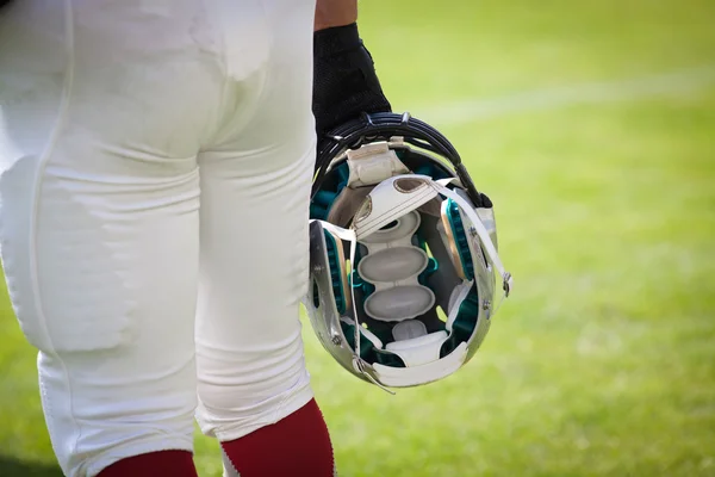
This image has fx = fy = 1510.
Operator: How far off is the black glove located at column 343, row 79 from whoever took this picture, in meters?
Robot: Around 1.608 m
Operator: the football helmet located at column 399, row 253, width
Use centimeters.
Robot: Around 19.6 cm
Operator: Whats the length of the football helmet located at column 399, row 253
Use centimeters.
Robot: Around 29.0 cm
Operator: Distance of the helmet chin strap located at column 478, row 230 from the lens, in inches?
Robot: Around 60.9 in
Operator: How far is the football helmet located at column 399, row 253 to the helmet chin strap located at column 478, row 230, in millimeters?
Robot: Around 132 mm
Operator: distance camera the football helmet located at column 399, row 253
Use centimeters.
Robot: Around 165.0 cm
